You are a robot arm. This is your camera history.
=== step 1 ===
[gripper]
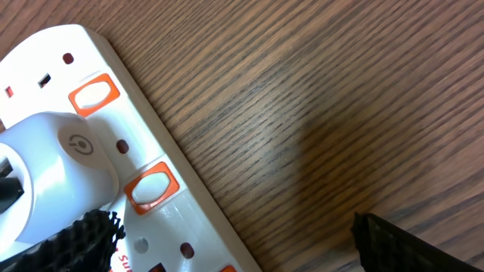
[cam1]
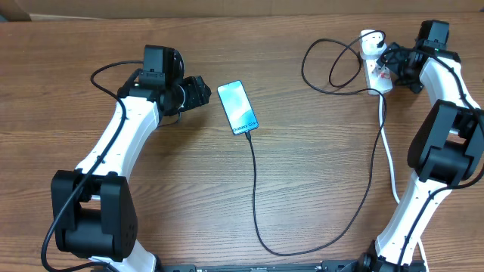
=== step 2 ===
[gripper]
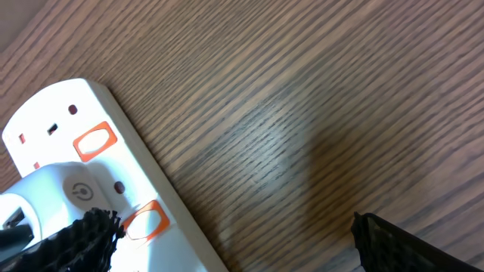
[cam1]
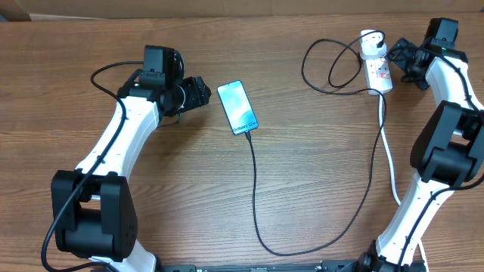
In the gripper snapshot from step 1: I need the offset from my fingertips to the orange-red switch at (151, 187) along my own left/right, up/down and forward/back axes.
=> Left by 0.039 m; up by 0.004 m; forward by 0.018 m
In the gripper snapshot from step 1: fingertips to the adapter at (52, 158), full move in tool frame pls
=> Left by 0.063 m; up by 0.030 m; back by 0.000 m
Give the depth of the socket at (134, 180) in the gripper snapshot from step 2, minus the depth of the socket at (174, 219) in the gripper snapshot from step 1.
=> 0.022 m
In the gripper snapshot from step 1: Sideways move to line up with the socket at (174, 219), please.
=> Left by 0.028 m
